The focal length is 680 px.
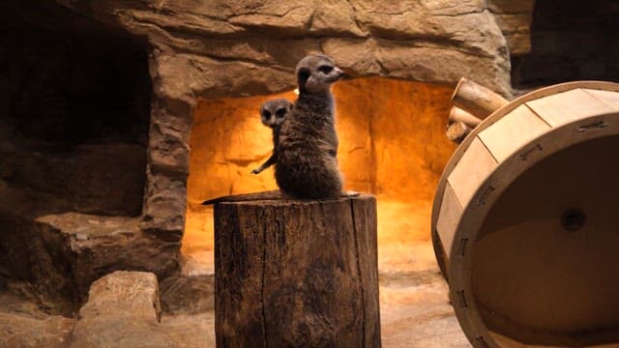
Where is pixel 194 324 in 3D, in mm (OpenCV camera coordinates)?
(-767, 1006, 4535)

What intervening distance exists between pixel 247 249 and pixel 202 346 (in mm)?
1662

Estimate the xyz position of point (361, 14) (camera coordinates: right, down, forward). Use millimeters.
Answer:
(388, -1194, 5090)

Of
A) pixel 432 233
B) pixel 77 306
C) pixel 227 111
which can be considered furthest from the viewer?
pixel 227 111

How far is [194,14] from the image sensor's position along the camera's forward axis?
15.8 feet

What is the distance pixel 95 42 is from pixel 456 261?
4127 millimetres

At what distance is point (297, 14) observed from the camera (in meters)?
4.94

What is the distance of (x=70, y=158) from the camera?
5.50 meters

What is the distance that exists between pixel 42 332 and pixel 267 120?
1.86 meters

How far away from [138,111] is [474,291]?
3861 millimetres

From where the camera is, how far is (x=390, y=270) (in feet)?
17.3

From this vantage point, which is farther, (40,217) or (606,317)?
(40,217)

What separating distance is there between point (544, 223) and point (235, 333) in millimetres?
1419

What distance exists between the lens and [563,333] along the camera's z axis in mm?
3027

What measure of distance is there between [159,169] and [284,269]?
8.26 feet

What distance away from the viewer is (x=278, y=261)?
2541 mm

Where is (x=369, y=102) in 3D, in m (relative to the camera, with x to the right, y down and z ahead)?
(0.60, -0.70, 6.70)

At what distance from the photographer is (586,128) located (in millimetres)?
2391

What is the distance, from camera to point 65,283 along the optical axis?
15.9 ft

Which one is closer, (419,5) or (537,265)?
(537,265)

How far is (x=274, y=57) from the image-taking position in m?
4.98

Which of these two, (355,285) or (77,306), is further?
(77,306)

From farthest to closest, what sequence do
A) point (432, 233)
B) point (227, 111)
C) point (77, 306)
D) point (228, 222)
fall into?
point (227, 111) > point (77, 306) > point (432, 233) > point (228, 222)
